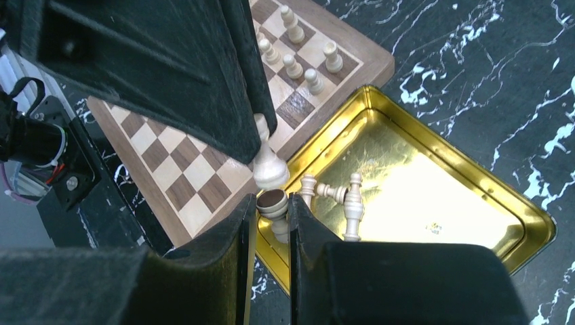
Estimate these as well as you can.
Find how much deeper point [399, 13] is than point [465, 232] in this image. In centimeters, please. About 6.7 cm further away.
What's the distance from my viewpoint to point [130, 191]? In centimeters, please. Roughly 37.3 cm.
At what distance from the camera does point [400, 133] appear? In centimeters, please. 27.3 cm from the camera.
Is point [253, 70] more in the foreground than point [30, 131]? yes
